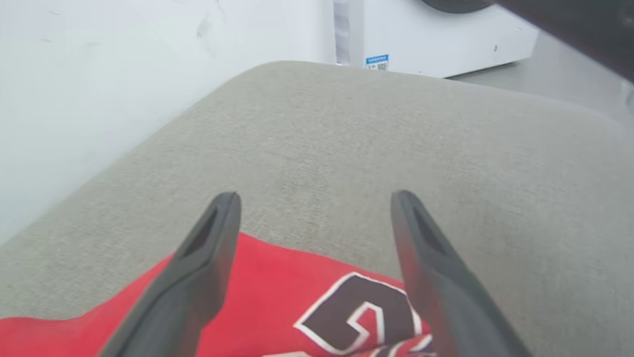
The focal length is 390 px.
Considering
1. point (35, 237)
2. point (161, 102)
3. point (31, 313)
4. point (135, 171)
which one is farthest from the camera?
point (161, 102)

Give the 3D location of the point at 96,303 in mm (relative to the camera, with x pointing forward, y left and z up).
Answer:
(257, 146, -82)

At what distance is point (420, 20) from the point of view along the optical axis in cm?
116.1

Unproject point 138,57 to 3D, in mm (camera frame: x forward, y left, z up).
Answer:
(574, 266, 181)

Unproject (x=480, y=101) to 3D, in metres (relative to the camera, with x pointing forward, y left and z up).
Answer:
(0.423, -0.181, 0.086)

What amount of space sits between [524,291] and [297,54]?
83.2cm

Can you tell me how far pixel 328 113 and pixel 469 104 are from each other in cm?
15.6

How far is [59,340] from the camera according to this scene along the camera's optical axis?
193mm

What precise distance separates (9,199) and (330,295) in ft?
1.541

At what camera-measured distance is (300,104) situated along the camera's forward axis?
458 mm

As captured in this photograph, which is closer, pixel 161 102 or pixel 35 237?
pixel 35 237

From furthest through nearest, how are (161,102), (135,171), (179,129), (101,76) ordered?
(161,102) → (101,76) → (179,129) → (135,171)

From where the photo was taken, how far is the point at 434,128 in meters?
0.396

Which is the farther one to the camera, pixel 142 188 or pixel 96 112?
pixel 96 112

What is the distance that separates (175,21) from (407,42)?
0.807 metres

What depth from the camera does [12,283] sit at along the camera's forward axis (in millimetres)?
285

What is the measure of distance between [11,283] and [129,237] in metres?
0.088

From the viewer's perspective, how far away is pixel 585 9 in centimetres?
6.8

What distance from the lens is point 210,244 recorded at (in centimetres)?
8.9

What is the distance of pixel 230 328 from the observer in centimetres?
17.4

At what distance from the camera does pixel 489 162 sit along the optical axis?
34.4 cm

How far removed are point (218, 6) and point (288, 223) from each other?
54.2cm

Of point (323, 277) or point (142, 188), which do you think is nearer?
point (323, 277)
